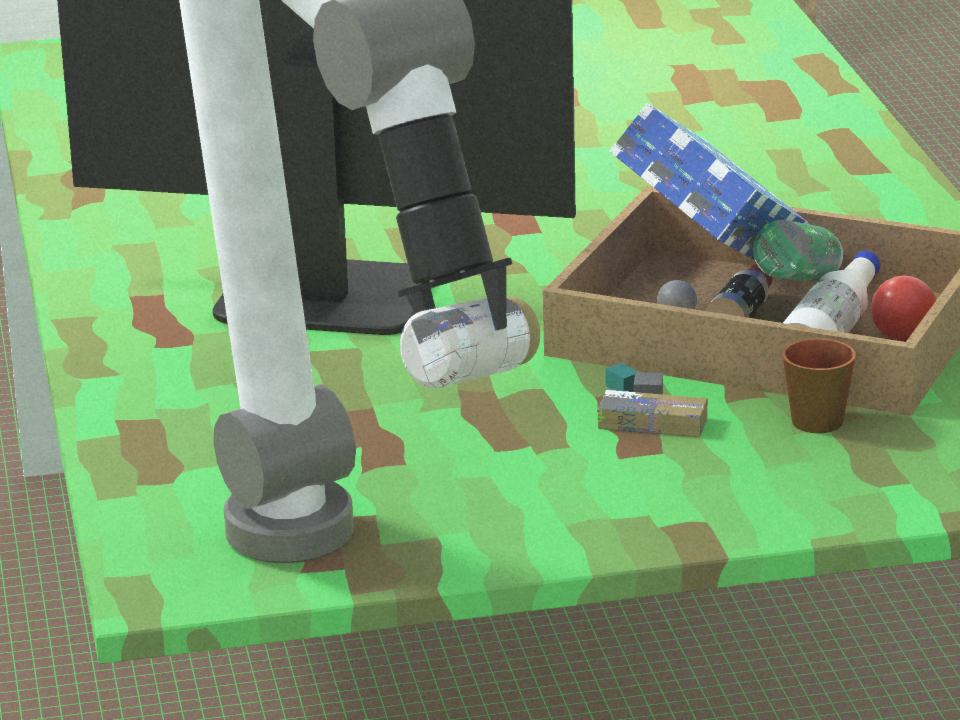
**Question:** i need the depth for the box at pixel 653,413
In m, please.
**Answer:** Its depth is about 3.25 meters.

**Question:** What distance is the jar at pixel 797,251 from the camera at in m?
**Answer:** Depth: 3.37 meters.

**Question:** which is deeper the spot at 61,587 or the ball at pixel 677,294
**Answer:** The spot at 61,587 sits farther back.

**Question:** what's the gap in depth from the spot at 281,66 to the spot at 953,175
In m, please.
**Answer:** Roughly 2.09 meters.

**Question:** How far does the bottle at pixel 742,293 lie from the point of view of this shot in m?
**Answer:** 3.45 meters.

